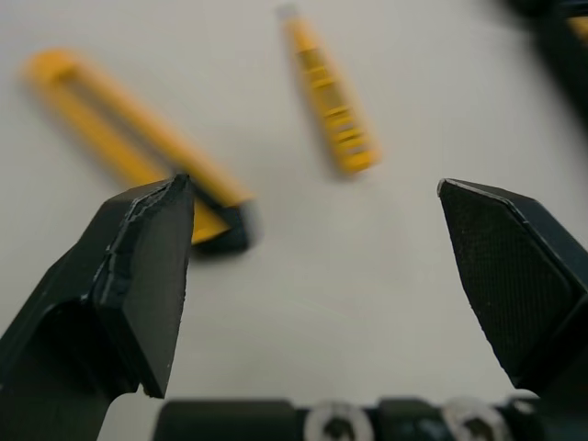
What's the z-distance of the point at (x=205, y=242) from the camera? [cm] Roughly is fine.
Roughly 15cm.
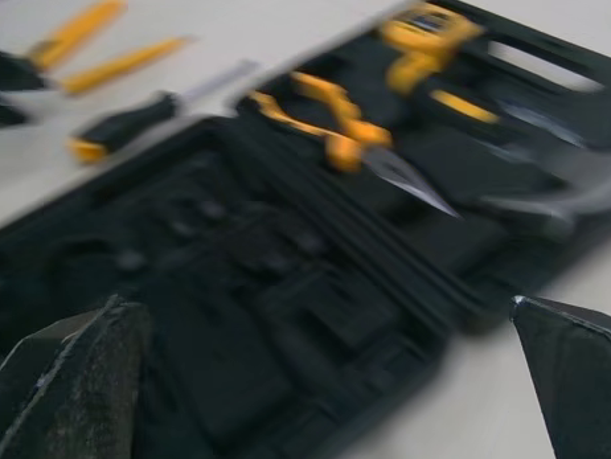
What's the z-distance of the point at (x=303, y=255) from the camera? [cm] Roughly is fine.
Roughly 26cm.
